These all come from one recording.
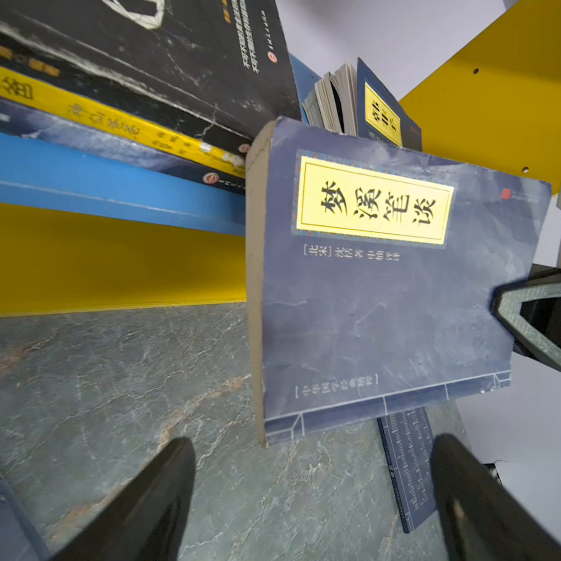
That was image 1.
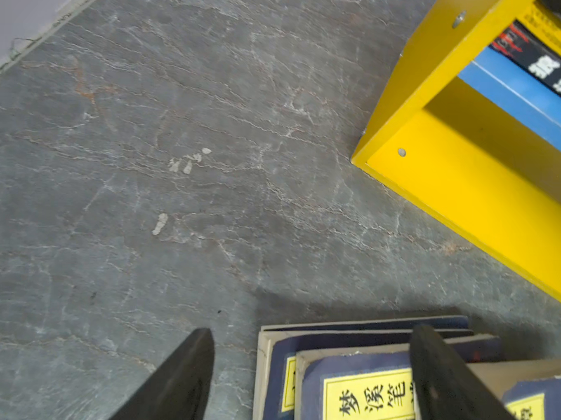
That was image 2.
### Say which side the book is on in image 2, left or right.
right

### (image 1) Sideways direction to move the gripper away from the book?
left

